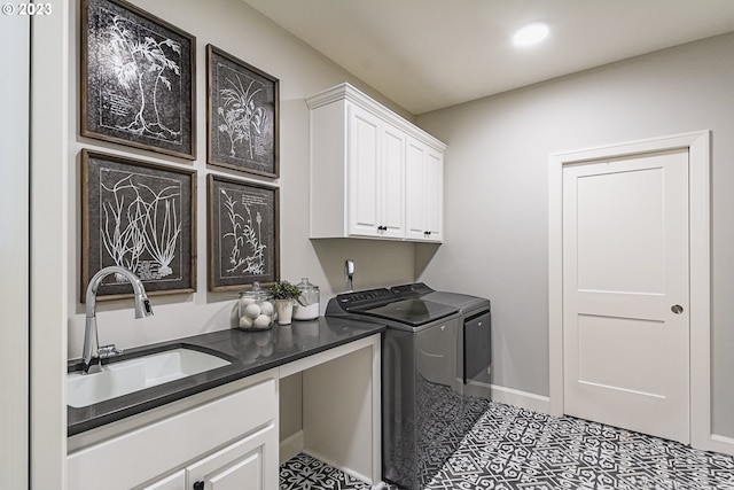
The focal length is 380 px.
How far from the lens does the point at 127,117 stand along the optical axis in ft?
5.19

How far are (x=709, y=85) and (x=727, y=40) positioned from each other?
0.88 ft

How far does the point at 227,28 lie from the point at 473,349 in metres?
2.52

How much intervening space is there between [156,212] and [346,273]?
1.40m

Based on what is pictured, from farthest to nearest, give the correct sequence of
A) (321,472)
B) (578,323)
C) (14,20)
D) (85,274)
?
1. (578,323)
2. (321,472)
3. (85,274)
4. (14,20)

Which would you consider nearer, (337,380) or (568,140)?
(337,380)

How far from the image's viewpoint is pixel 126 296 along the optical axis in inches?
61.6

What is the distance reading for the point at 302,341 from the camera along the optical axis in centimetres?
176

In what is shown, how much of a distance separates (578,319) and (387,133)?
6.49 ft

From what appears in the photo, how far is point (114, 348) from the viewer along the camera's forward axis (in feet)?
4.69

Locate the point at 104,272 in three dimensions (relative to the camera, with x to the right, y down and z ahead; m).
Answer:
(-0.89, 0.09, 1.29)

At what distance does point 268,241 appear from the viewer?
218 centimetres

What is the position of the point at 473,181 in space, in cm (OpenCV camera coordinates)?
(93, -55, 333)

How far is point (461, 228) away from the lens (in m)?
3.38

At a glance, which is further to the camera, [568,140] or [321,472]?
[568,140]

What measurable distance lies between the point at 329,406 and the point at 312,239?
40.5 inches

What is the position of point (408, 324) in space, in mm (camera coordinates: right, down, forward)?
(223, 421, 2031)

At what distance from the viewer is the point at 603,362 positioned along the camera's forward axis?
2773mm

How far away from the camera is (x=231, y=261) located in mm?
1984

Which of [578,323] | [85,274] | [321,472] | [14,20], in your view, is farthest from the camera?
[578,323]

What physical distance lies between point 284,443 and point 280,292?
931 millimetres

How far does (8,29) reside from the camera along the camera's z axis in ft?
2.46
